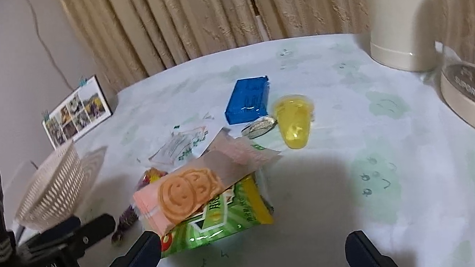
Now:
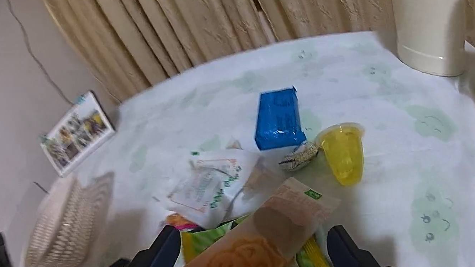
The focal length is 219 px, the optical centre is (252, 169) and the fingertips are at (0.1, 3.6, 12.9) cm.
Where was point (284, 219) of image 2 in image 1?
[227, 158]
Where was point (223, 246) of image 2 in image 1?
[176, 173]
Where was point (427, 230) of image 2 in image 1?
[365, 186]
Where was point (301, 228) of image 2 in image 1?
[240, 165]
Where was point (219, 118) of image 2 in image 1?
[202, 100]
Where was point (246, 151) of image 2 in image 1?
[215, 121]
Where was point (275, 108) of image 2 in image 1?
[246, 91]
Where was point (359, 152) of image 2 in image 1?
[307, 121]
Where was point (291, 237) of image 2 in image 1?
[230, 171]
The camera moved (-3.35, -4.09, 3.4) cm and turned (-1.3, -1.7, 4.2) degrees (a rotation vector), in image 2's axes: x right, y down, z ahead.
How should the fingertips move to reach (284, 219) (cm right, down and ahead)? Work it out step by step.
In image 1: (227, 158)
Lens distortion: small
Without the rotation = (227, 158) rotated by (1.3, 1.7, -4.2) degrees = (233, 155)
Parallax in y = 155 - 219 = -64 px
Pixels from centre = 155 - 169 = -14 px
Depth = (focal length · move down - pixels from centre · move ahead) / parallax = (219 · (-4.09) - (-14) · 3.4) / (-64) = (-895.71 - (-47.6)) / (-64) = -848.11 / (-64) = 13.3 cm
Right of the camera = (x - centre x) · depth / focal length = (284 - 252) · 13.3 / 219 = 1.9 cm
Down from the camera = (y - centre y) · depth / focal length = (219 - 169) · 13.3 / 219 = 3.0 cm
From the fingertips = (right, down, depth) - fingertips = (1.9, 3.0, 13.3) - (0.1, 3.6, 12.9) = (1.8, -0.6, 0.4) cm
If I closed now, would that point be between the fingertips? yes
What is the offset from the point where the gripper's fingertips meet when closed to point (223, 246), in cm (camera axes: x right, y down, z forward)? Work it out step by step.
In image 1: (176, 173)
Lens distortion: small
Without the rotation = (176, 173) rotated by (1.3, 1.7, -4.2) degrees = (184, 173)
Parallax in y = 173 - 246 = -73 px
Pixels from centre = 173 - 169 = 4 px
Depth = (focal length · move down - pixels from centre · move ahead) / parallax = (219 · (-4.09) - 4 · 3.4) / (-73) = (-895.71 - 13.6) / (-73) = -909.31 / (-73) = 12.5 cm
Right of the camera ≈ -1.8 cm
Down from the camera ≈ 4.7 cm
From the fingertips = (right, down, depth) - fingertips = (-1.8, 4.7, 12.5) - (0.1, 3.6, 12.9) = (-1.9, 1.1, -0.4) cm
If I closed now, would that point be between the fingertips? yes
